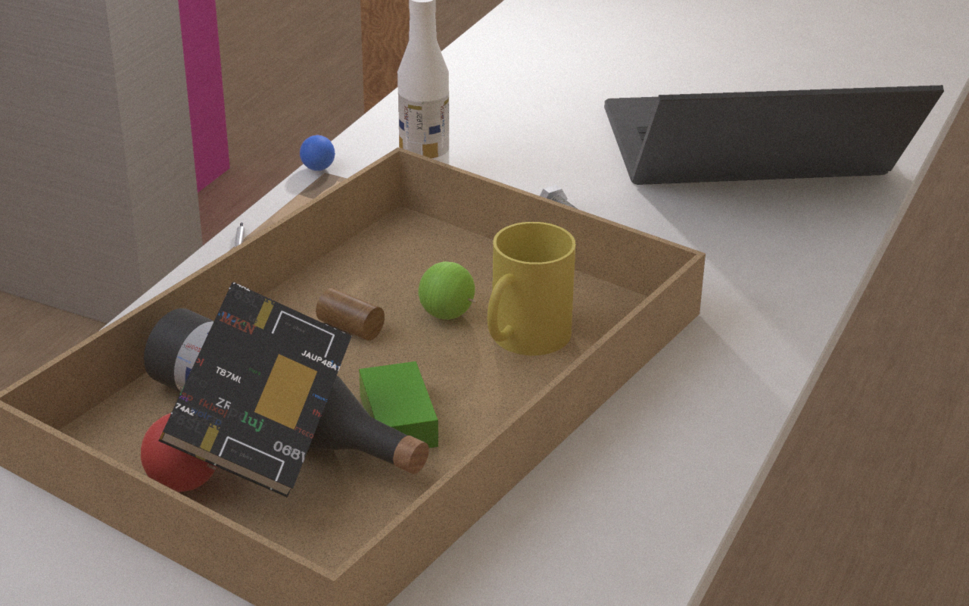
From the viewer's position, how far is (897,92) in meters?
1.760

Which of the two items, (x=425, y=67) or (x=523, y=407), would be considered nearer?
(x=523, y=407)

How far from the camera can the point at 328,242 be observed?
1.772 m

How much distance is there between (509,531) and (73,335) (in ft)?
6.081

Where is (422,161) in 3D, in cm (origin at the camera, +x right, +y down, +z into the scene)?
(-7.1, -16.0, 181.5)

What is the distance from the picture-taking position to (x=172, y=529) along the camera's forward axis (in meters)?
1.337

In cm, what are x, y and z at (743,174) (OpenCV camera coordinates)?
(31.2, -15.5, 192.4)

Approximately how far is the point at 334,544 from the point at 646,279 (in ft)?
1.642

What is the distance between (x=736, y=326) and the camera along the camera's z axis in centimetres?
167.0

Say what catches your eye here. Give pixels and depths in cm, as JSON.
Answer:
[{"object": "block", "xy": [400, 400], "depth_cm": 149.6}, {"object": "laptop", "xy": [768, 132], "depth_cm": 182.7}]

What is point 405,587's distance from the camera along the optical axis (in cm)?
133.5

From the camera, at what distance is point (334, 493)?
143.2 cm

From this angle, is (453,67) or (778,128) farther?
(453,67)

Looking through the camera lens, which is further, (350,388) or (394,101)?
(394,101)

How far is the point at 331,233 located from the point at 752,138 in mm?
495

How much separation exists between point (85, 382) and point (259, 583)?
1.082ft

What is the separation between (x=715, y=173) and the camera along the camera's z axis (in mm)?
1916

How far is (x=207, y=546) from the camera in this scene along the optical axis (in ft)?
4.324
